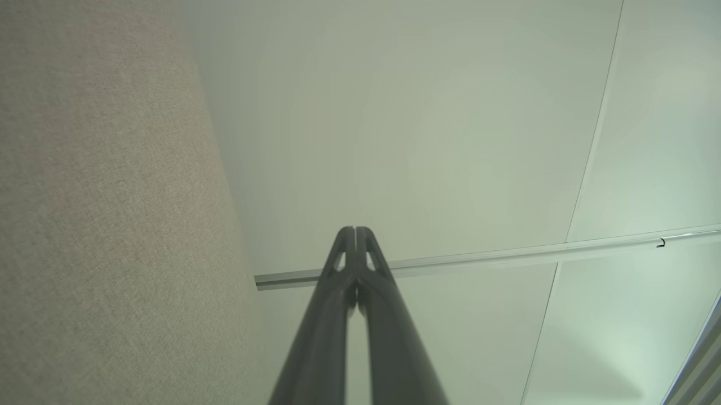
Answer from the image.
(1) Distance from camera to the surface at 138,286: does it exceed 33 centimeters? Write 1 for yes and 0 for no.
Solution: 0
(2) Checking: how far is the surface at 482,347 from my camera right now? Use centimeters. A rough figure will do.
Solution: approximately 82 centimeters
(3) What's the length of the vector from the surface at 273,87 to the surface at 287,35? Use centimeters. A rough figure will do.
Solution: approximately 9 centimeters
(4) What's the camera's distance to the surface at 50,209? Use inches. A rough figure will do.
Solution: approximately 6 inches
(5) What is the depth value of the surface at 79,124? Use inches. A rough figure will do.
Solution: approximately 6 inches
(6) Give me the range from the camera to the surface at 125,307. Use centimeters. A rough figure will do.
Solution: approximately 18 centimeters
